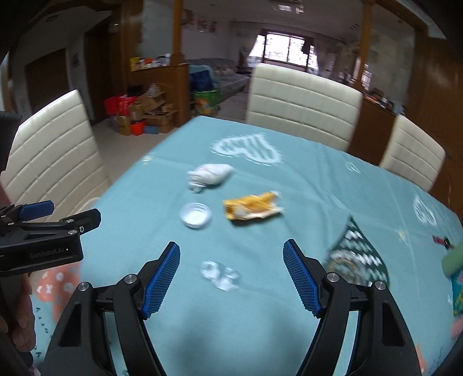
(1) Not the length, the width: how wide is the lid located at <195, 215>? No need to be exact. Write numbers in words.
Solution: forty-six millimetres
